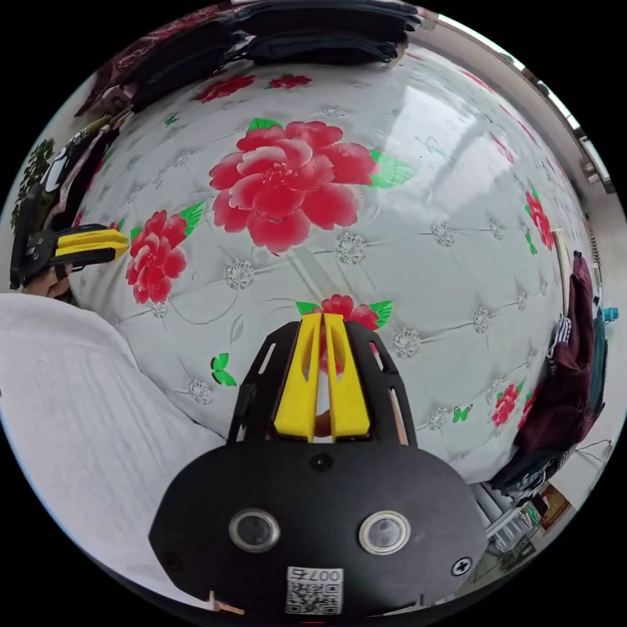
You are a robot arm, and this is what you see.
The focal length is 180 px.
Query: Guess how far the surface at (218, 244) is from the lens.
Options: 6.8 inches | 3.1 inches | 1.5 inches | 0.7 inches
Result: 6.8 inches
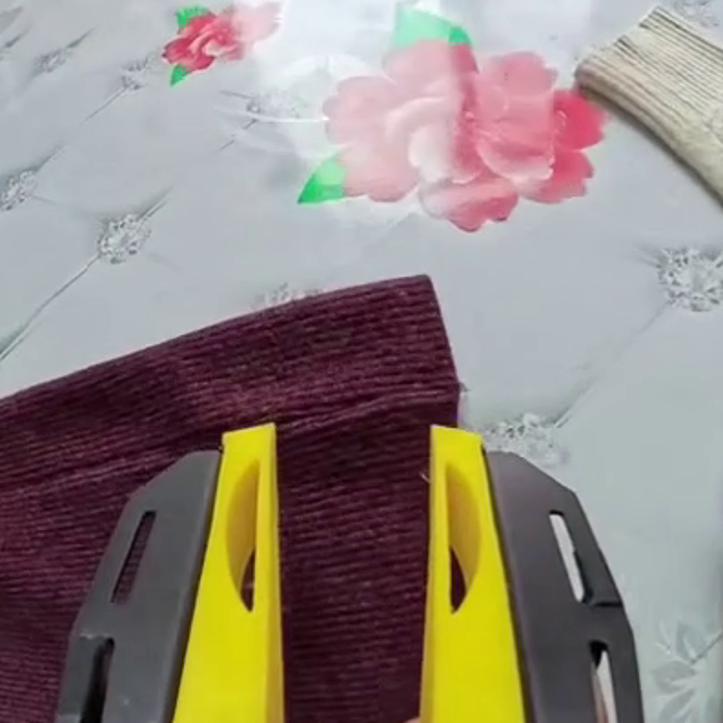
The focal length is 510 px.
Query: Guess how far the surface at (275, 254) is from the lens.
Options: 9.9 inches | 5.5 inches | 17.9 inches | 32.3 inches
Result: 9.9 inches
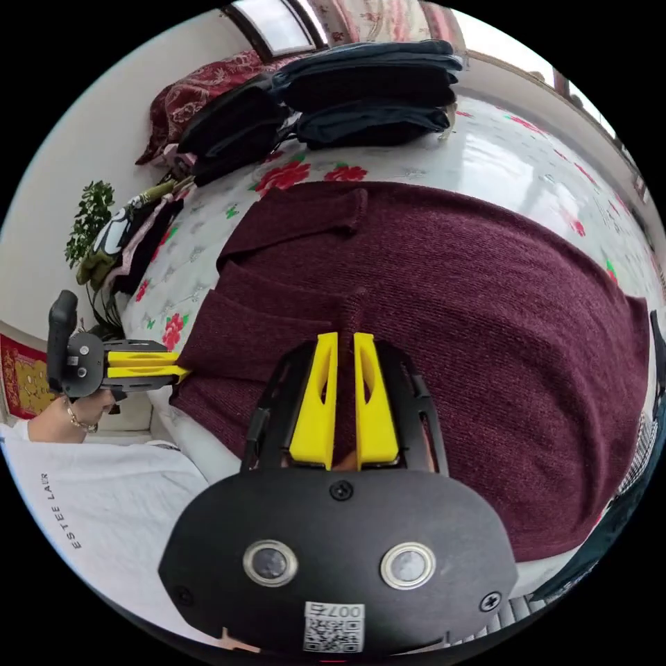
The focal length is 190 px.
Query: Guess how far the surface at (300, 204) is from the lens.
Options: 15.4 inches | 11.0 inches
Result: 11.0 inches
